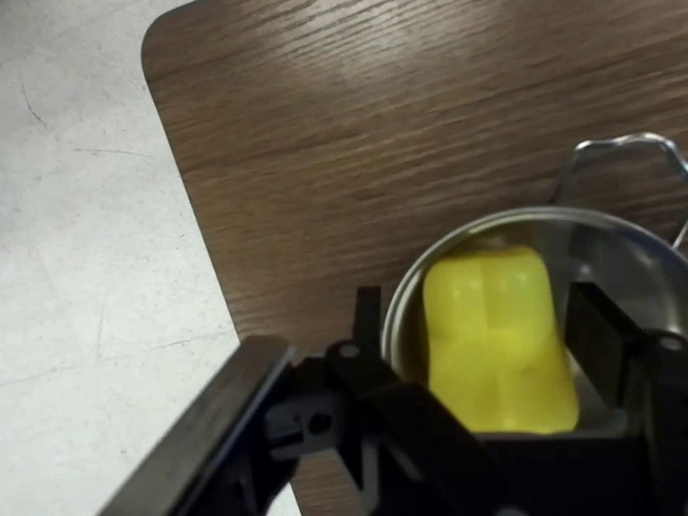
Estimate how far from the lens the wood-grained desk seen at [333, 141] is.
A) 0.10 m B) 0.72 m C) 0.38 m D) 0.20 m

D) 0.20 m

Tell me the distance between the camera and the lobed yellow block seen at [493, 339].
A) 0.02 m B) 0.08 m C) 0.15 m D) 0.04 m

C) 0.15 m

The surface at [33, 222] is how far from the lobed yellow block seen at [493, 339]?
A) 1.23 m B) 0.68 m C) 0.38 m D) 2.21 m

A) 1.23 m

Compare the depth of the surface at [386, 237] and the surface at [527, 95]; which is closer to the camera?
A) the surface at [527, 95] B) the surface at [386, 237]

A) the surface at [527, 95]

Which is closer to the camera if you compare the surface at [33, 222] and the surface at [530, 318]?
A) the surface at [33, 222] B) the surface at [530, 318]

B) the surface at [530, 318]

